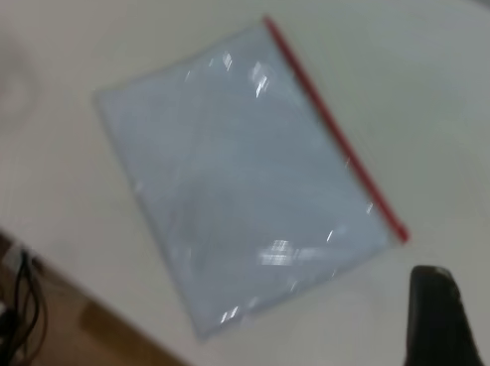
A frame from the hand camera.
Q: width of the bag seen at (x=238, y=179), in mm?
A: My estimate is 230 mm.
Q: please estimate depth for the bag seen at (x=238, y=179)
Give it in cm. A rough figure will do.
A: Its depth is about 66 cm.
